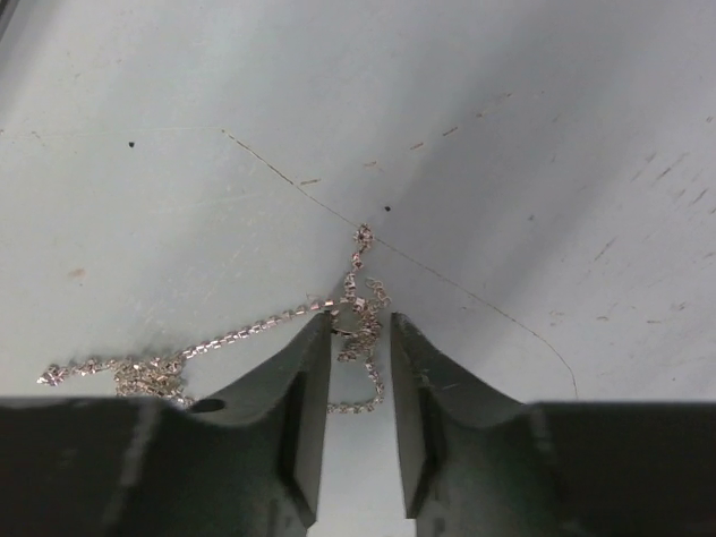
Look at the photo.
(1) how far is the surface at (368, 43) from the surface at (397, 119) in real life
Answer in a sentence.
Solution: The direct distance between the surface at (397, 119) and the surface at (368, 43) works out to 0.9 in.
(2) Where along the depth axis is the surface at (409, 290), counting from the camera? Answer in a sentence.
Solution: Relative to the camera, the surface at (409, 290) sits at a depth of 5.8 in.
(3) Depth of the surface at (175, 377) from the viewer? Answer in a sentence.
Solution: The distance between the lens and the surface at (175, 377) is 6.1 in.
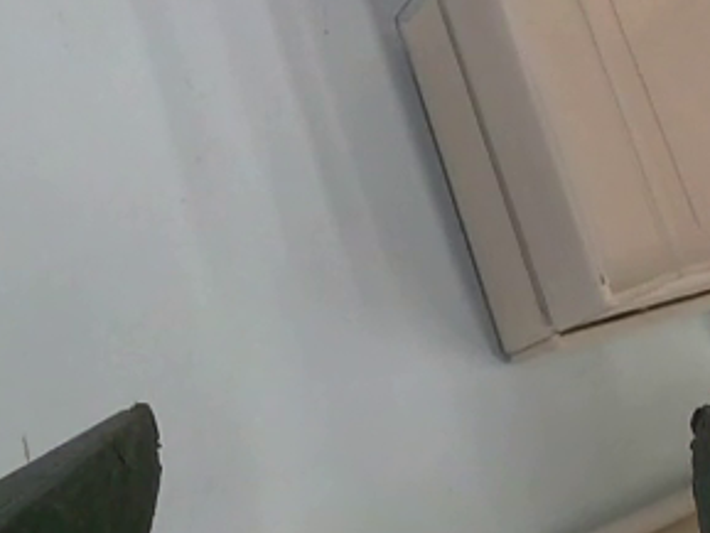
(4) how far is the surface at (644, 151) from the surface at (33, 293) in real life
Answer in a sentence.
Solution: The direct distance between the surface at (33, 293) and the surface at (644, 151) works out to 7.6 in.
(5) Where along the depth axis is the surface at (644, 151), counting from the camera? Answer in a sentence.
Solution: Relative to the camera, the surface at (644, 151) sits at a depth of 11.9 in.
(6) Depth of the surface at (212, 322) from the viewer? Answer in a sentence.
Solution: The distance between the lens and the surface at (212, 322) is 12.2 in.
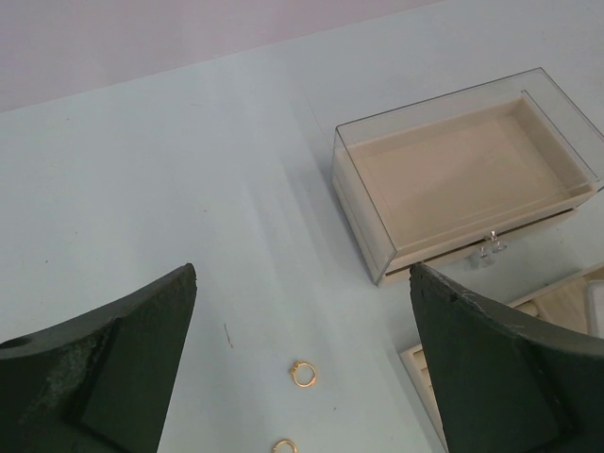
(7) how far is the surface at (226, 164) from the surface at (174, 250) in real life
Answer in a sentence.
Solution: The direct distance between the surface at (174, 250) and the surface at (226, 164) works out to 4.8 in.
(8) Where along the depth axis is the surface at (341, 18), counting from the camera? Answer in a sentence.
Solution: Relative to the camera, the surface at (341, 18) sits at a depth of 21.3 in.
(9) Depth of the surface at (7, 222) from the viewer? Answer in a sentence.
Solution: The distance between the lens and the surface at (7, 222) is 16.6 in.
